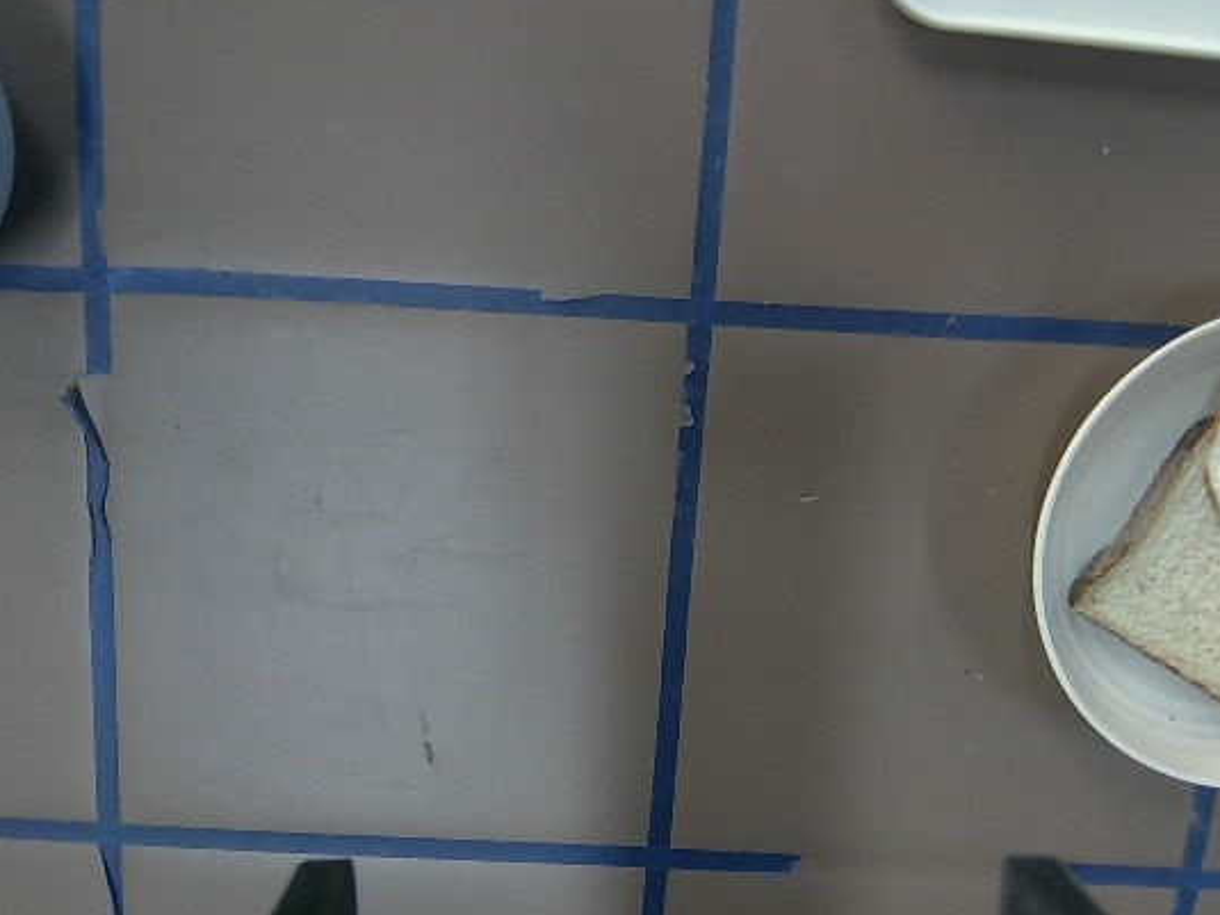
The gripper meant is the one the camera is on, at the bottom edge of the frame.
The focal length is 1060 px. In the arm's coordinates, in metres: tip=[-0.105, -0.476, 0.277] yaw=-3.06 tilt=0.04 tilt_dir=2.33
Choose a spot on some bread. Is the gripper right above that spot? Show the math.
Bread: pixel (1216, 614)
Where the gripper would land: (605, 547)
Error right in the image ≈ 0.249 m
Error up in the image ≈ -0.031 m
Image right, in the arm's axes = (cos(yaw), sin(yaw)) = (cos(-3.06), sin(-3.06)) = (-0.997, -0.082)
Image up, in the arm's axes = (-sin(yaw), cos(yaw)) = (0.082, -0.997)
Move = error right × image right + error up × image up = 0.249 × (-0.997, -0.082) + (-0.031) × (0.082, -0.997) = (-0.251, 0.010) m
Goal = tip + move = (-0.105, -0.476) + (-0.251, 0.010) = (-0.356, -0.466) m
Length of the move = √((-0.251)² + 0.010²) = 0.251 m
Lined up (within 0.02 m)? 0.251 ≥ 0.02, so no
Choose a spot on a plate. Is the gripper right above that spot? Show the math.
Plate: pixel (1145, 708)
Where the gripper would land: (605, 547)
Error right in the image ≈ 0.230 m
Error up in the image ≈ -0.075 m
Image right, in the arm's axes = (cos(yaw), sin(yaw)) = (cos(-3.06), sin(-3.06)) = (-0.997, -0.082)
Image up, in the arm's axes = (-sin(yaw), cos(yaw)) = (0.082, -0.997)
Move = error right × image right + error up × image up = 0.230 × (-0.997, -0.082) + (-0.075) × (0.082, -0.997) = (-0.235, 0.056) m
Goal = tip + move = (-0.105, -0.476) + (-0.235, 0.056) = (-0.340, -0.420) m
Length of the move = √((-0.235)² + 0.056²) = 0.242 m
Lined up (within 0.02 m)? 0.242 ≥ 0.02, so no
